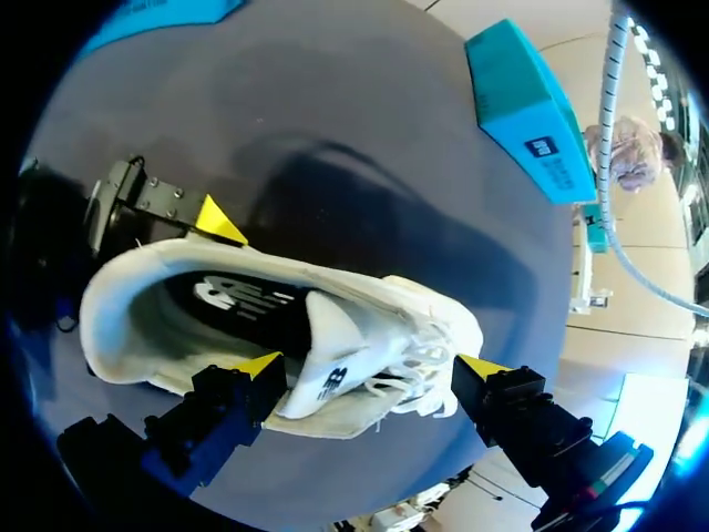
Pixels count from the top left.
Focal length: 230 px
viewer distance to the dark insole seen at [239, 298] (metres)	0.119
true distance the tongue seen at [326, 355] to the dark insole seen at [239, 298] (metres)	0.079
the tongue seen at [326, 355] z-depth (metres)	0.071
nearer of point [286, 111] and point [564, 315]	point [286, 111]
nearest to cam (point [507, 146]|point [449, 177])	point [449, 177]
deeper of point [270, 125] and point [423, 258]	point [423, 258]
camera depth of point [454, 128] (metres)	0.261
distance point [286, 111] to point [270, 125] (metres)	0.021
